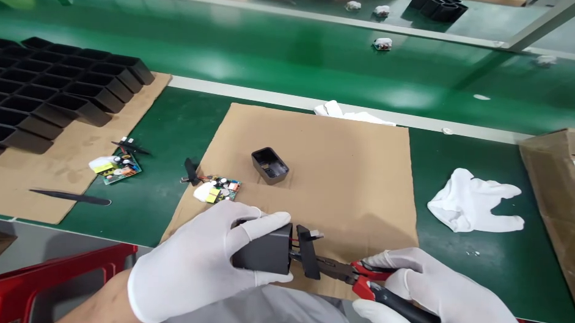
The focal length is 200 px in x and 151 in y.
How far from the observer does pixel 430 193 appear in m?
0.345

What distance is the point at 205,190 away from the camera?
0.275 m

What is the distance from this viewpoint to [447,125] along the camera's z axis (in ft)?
1.387

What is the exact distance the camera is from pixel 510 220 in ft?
1.099

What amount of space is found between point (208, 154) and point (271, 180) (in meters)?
0.117

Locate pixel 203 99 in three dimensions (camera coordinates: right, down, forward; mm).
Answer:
(-166, -160, 377)

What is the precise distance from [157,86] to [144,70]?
0.041m

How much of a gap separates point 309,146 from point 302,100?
0.436ft

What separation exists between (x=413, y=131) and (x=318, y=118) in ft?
0.590

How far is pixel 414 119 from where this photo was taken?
0.410m

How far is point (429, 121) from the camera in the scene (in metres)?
0.417

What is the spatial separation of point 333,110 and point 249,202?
270 millimetres

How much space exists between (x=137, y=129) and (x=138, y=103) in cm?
7.6

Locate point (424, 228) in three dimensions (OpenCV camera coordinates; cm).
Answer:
(19.7, 12.8, 31.9)

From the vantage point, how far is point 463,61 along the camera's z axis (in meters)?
0.576

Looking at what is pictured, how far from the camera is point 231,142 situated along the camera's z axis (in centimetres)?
33.5

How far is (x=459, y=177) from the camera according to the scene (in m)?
0.361

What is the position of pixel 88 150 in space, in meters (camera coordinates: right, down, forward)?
(-0.321, -0.023, 0.304)
